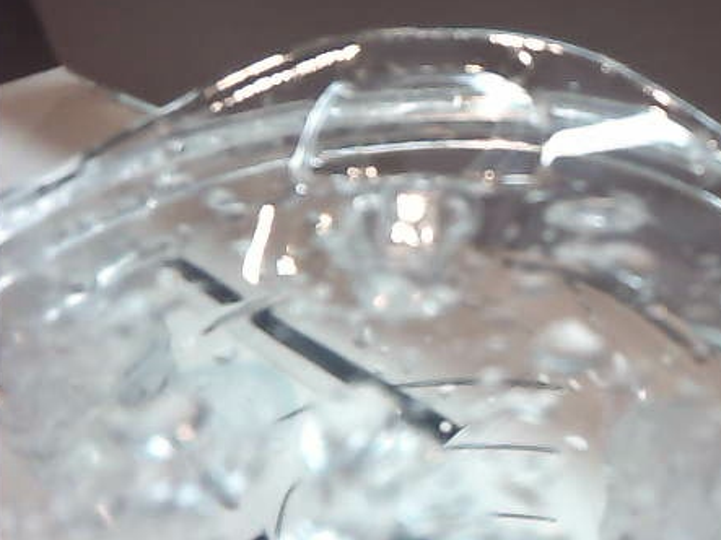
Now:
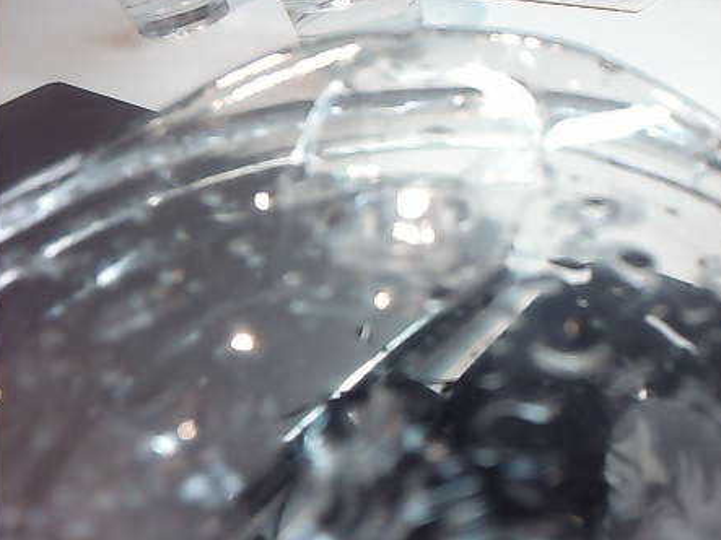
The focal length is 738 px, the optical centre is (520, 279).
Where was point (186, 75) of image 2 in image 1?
out of view
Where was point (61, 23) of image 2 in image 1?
out of view
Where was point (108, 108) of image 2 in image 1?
out of view
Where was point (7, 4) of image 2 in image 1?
out of view
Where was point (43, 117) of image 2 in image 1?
out of view
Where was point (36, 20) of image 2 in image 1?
out of view
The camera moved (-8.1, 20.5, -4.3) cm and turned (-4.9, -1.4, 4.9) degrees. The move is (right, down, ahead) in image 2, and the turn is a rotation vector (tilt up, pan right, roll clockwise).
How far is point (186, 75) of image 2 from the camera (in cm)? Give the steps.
In image 1: out of view, so can't triangulate
Depth by eye ≈ 44.2 cm
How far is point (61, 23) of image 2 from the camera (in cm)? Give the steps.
In image 1: out of view, so can't triangulate
Depth by eye ≈ 58.4 cm
